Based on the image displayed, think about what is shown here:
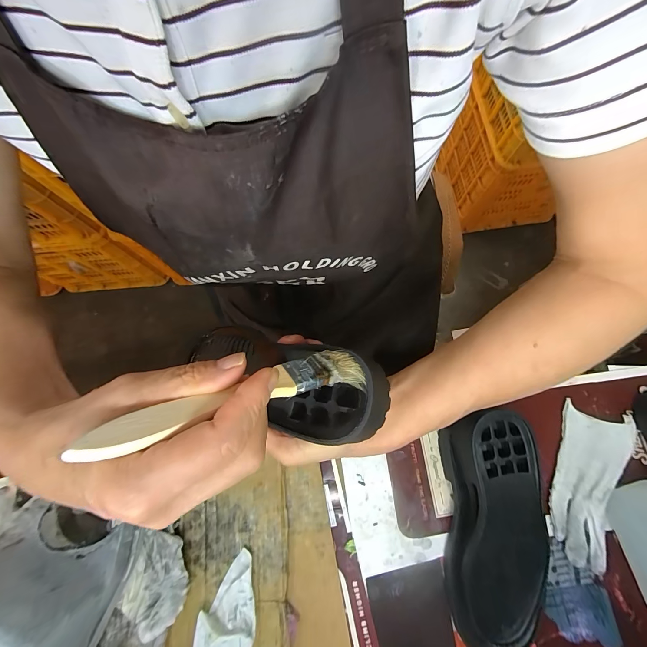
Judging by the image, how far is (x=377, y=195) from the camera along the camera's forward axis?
194 mm

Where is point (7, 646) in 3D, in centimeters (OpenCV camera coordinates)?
(-22.4, 23.0, 22.0)

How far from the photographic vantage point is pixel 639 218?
0.522 ft

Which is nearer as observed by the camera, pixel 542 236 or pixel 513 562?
pixel 513 562

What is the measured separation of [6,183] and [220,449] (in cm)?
26.5

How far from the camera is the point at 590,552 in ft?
1.10

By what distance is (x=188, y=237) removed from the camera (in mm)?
190

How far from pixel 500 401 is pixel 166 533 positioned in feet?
1.18

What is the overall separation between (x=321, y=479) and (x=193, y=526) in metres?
0.15

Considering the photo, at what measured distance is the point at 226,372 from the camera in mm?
159

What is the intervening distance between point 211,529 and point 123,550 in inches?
3.29

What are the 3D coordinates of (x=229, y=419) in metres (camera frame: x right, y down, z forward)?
(-0.043, 0.044, 0.141)

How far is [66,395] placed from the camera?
0.19 metres

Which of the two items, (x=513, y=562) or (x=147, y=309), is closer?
(x=513, y=562)

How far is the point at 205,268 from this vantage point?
21.9 cm

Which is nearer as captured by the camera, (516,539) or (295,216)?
(295,216)

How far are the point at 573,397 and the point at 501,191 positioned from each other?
33.44 inches

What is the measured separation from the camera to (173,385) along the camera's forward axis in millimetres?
152

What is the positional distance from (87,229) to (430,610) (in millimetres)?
1069

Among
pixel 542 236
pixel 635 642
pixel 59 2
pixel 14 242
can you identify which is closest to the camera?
pixel 59 2

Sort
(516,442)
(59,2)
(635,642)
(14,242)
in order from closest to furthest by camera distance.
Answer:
(59,2)
(14,242)
(516,442)
(635,642)

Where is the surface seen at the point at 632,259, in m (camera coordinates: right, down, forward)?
(0.173, -0.036, 0.174)

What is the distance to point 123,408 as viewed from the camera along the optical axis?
142 millimetres
